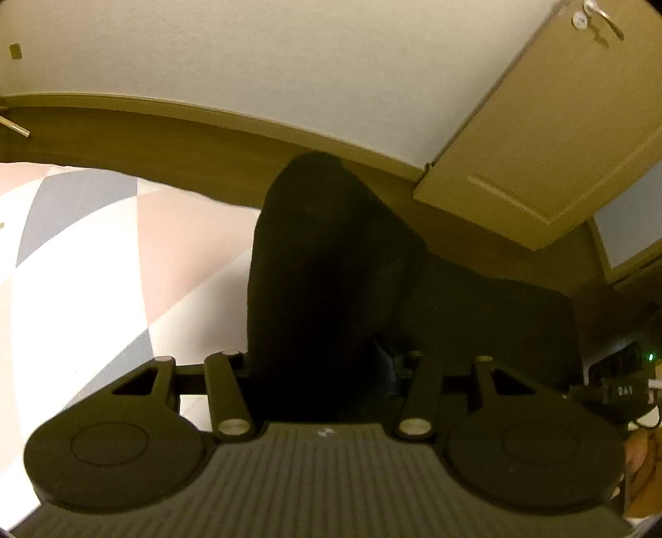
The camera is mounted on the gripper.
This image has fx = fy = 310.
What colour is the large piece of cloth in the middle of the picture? The large piece of cloth is black.
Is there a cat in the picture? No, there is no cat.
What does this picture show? A wrist or hand-held camera view shows a dark gripper in front of a black cloth, beside a surface covered in a geometric pattern, with a wall, a brown floor and a door behind.
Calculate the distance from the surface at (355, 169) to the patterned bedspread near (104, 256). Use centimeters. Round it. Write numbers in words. One hundred centimetres
